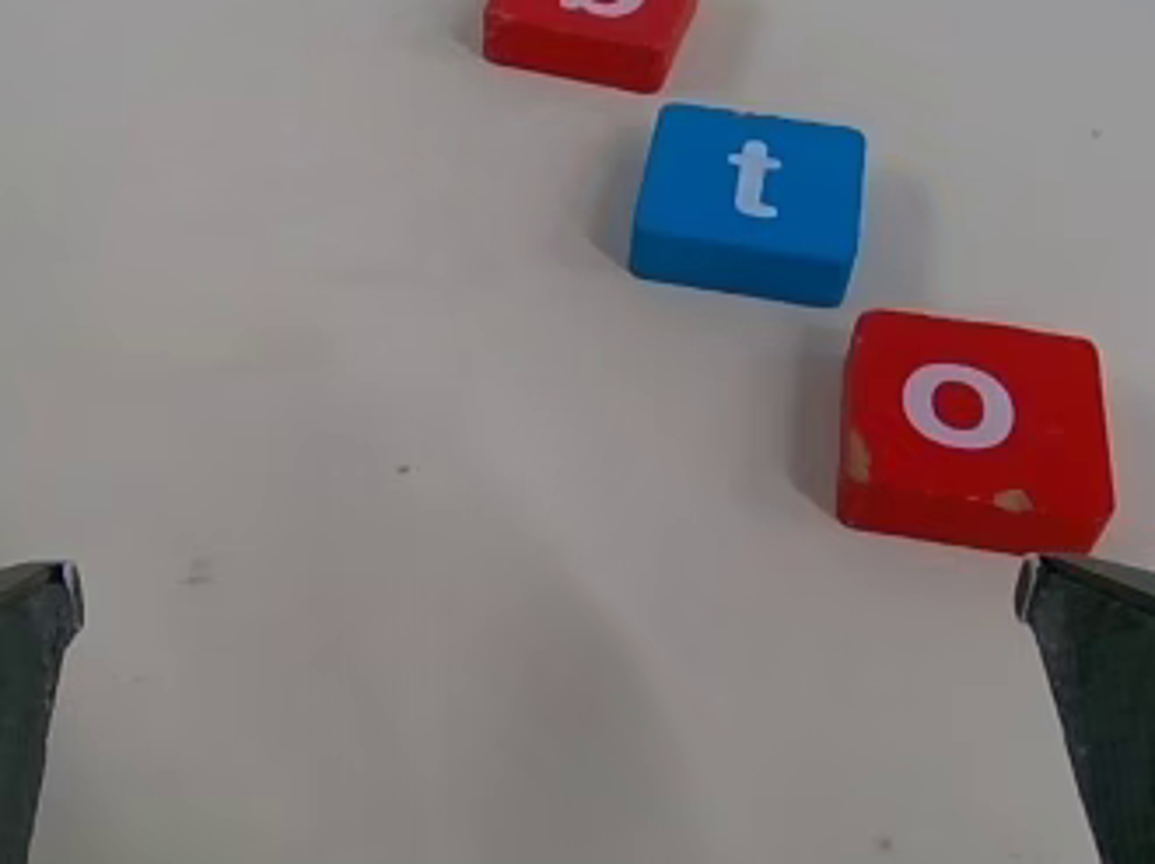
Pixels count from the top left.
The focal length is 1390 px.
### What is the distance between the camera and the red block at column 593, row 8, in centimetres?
Relative to the camera, the red block at column 593, row 8 sits at a depth of 24.3 cm.

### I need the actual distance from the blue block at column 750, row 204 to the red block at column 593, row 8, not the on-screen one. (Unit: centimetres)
Between the blue block at column 750, row 204 and the red block at column 593, row 8, the distance is 5.9 cm.

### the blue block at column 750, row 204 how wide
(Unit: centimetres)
Side to side, the width of the blue block at column 750, row 204 is about 3.3 cm.

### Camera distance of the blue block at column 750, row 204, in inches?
The estimated depth of the blue block at column 750, row 204 from the camera is 8.2 in.

